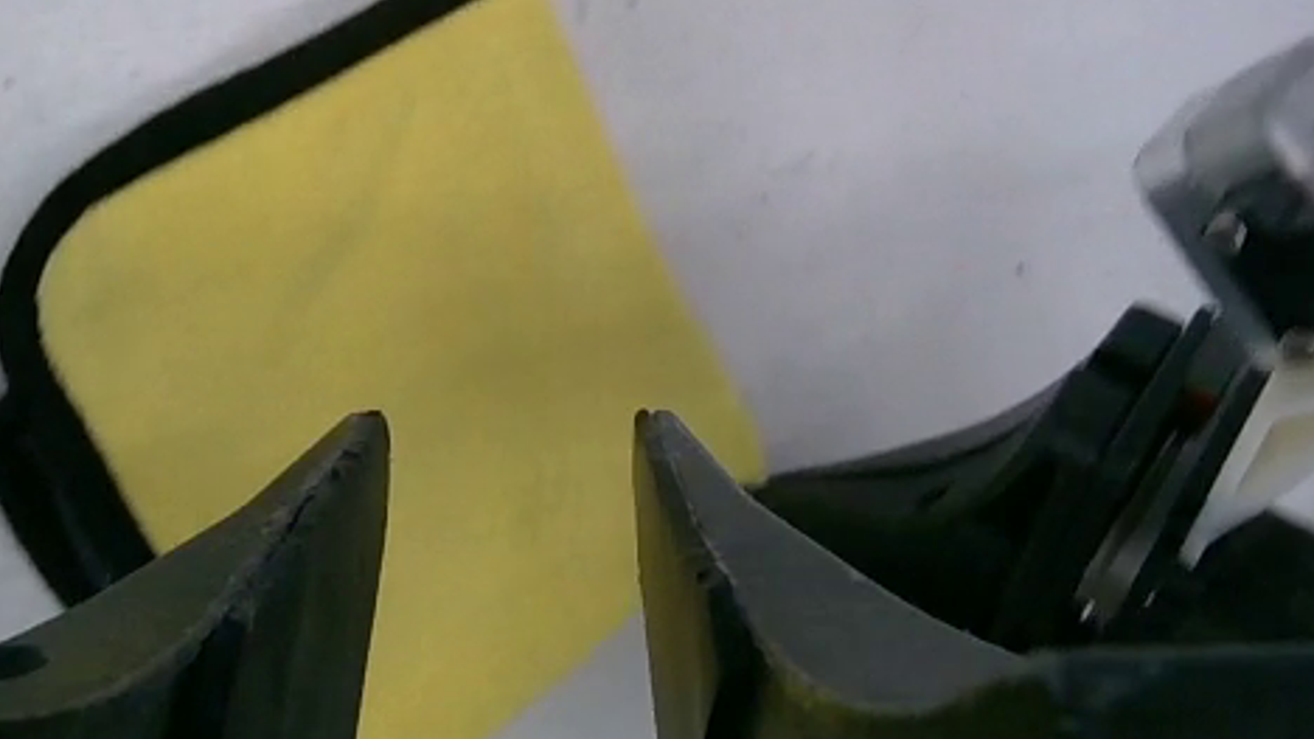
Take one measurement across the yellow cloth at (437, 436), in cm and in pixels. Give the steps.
Real span ≈ 16.1 cm
Edge pixels: (263, 117), (566, 672)
Span in the image = √((566 − 263)² + (672 − 117)²) = 632 px
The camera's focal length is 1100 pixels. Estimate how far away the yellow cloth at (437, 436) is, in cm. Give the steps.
Depth = focal length × real span / span in the image = 1100 × 16.1 / 632 = 28.0 cm
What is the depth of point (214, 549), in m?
0.096
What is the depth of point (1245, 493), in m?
0.187
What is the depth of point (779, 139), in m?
0.318
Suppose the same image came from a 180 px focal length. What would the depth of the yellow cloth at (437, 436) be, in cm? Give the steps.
Depth = focal length × real span / span in the image = 180 × 16.1 / 632 = 4.6 cm
